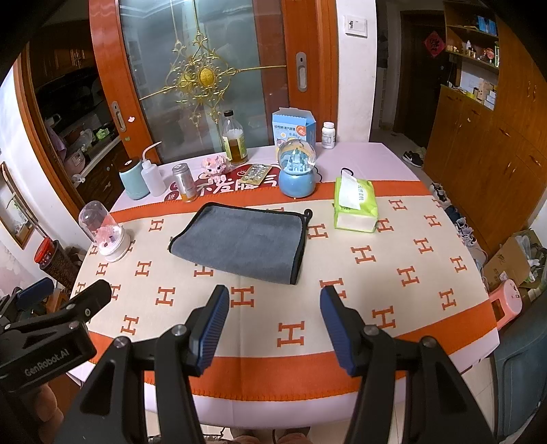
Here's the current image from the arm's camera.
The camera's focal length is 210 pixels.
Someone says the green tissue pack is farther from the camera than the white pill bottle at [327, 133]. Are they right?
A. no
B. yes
A
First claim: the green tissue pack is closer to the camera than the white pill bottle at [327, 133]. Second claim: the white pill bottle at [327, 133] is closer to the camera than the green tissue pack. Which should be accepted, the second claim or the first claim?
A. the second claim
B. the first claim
B
